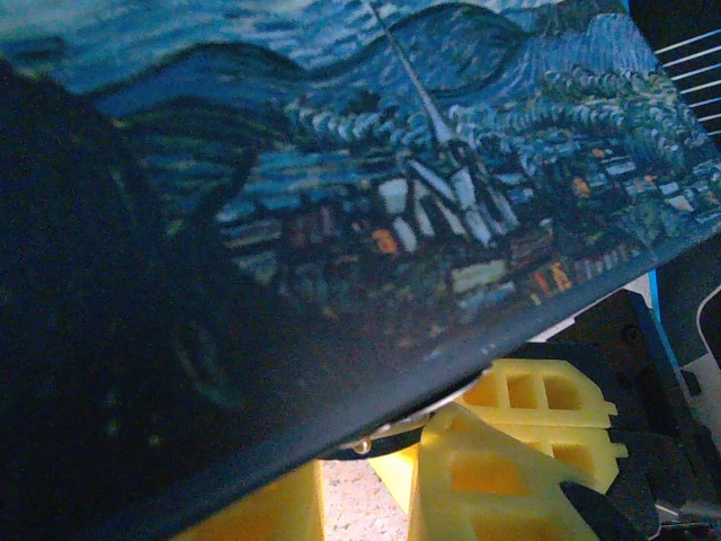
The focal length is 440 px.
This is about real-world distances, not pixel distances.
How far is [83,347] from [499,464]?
0.201 feet

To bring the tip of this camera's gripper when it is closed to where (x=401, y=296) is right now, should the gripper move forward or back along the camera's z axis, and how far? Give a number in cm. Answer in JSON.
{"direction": "back", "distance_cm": 3.5}

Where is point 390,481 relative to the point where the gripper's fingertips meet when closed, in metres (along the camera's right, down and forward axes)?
(0.007, 0.026, 0.031)

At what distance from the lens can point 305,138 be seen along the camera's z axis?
60mm

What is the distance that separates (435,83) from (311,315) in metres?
0.042

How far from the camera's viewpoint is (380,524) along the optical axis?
0.204 meters

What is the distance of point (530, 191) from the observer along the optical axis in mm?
68

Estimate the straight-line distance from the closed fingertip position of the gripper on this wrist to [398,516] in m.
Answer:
0.148

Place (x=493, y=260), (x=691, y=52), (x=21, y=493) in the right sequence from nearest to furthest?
(x=21, y=493) → (x=493, y=260) → (x=691, y=52)

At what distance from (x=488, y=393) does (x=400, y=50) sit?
96 millimetres

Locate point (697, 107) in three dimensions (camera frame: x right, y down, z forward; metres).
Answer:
(0.400, -0.192, 0.514)

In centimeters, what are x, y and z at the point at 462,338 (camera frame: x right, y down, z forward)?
(1.4, 0.9, 6.0)

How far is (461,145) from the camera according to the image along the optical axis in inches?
2.66

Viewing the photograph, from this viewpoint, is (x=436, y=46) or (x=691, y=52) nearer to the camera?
(x=436, y=46)

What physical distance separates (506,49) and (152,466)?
0.080 m

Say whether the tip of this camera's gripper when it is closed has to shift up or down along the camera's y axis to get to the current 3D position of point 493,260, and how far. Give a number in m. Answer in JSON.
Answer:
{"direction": "up", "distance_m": 0.036}

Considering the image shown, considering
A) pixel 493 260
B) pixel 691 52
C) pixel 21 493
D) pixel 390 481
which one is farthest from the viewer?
pixel 691 52

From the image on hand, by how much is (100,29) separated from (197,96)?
1.3cm

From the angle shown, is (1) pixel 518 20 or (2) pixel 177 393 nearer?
(2) pixel 177 393

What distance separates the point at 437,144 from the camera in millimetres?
67

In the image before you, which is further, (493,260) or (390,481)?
(390,481)

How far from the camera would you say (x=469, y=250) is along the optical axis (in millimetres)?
63

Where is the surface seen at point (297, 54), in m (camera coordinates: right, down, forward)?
(-0.009, -0.031, 0.062)

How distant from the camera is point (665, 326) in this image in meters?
0.574

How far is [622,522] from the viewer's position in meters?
0.053

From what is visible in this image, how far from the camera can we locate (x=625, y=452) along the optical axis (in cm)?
11.6
